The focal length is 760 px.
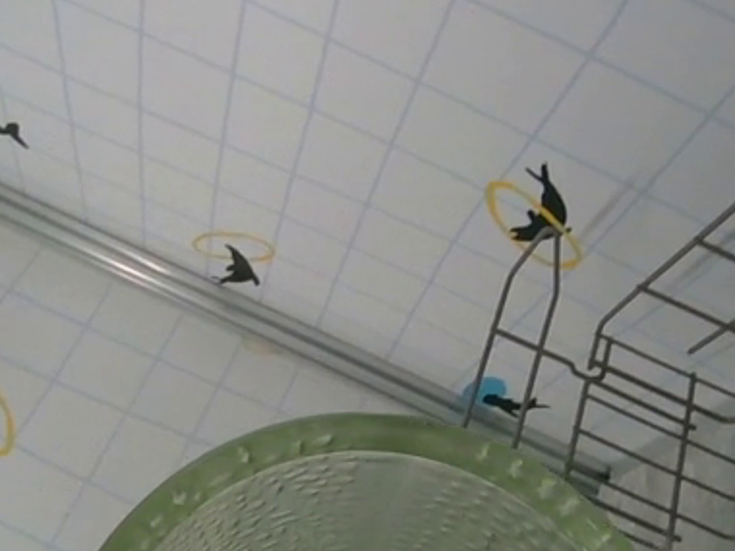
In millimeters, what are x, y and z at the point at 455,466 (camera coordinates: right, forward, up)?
(9, 81, -21)

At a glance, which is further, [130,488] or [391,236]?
[130,488]

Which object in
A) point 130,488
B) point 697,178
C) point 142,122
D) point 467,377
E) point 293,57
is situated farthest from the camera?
point 467,377

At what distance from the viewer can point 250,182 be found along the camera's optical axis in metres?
0.72

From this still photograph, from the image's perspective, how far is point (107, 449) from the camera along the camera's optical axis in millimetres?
796

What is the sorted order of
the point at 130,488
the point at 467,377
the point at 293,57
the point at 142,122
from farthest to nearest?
the point at 467,377 → the point at 130,488 → the point at 142,122 → the point at 293,57

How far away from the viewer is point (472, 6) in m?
0.50

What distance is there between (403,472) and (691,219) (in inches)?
21.45

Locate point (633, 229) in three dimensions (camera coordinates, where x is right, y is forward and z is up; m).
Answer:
(0.205, 0.599, 0.035)

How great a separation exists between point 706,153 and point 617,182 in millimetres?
65

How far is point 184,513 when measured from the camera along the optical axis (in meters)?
0.08

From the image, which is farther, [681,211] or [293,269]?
[293,269]

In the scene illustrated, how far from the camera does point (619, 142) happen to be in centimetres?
54.1

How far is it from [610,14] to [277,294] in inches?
19.60

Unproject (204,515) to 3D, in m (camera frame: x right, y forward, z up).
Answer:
(-0.018, 0.079, -0.026)

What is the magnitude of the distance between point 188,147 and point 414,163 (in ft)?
0.74

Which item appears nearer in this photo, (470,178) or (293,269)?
(470,178)

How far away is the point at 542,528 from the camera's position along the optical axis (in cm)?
8.1

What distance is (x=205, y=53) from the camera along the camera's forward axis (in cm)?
61.6

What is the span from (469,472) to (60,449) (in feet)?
2.62

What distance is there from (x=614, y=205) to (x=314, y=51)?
0.25 meters

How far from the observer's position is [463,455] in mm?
80

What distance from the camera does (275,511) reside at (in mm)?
87
